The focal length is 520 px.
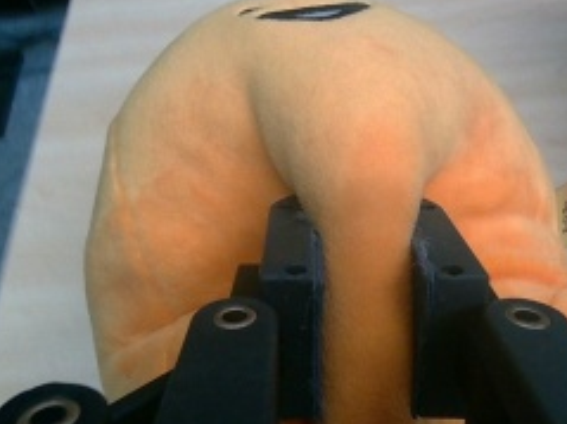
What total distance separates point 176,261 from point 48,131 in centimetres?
20.9

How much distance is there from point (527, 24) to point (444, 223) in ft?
0.969

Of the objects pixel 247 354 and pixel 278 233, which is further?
pixel 278 233

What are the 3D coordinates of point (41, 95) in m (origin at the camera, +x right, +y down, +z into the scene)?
(-0.586, -0.282, 1.274)

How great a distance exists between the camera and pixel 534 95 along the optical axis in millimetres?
288

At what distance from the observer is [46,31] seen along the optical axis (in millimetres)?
1403

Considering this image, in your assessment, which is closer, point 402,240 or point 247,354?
point 247,354

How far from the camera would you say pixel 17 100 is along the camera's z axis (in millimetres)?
1268

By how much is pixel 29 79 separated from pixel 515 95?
4.278 ft

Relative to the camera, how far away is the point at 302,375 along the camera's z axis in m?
0.082

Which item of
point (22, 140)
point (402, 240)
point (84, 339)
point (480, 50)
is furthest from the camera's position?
point (22, 140)

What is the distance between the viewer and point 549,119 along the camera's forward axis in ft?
0.906

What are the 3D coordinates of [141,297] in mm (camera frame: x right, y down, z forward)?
(-32, 19, 117)

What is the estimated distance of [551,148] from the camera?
26.3 centimetres

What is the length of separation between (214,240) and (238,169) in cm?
1.7

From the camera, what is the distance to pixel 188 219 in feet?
0.387

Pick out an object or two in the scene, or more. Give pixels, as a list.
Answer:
- orange plush toy (335, 162)

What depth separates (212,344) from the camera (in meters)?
0.067
